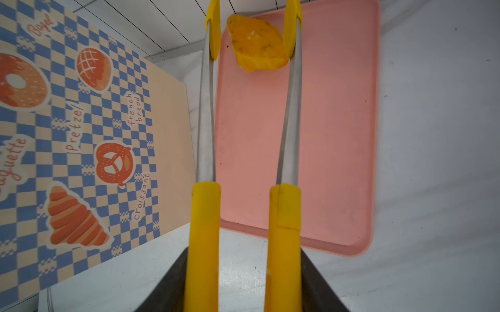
Query: Can you tell me the distance from the gripper's fingers to the pink tray seen at <341, 30> in centimeters? Return JSON.
Result: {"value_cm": 34.3}
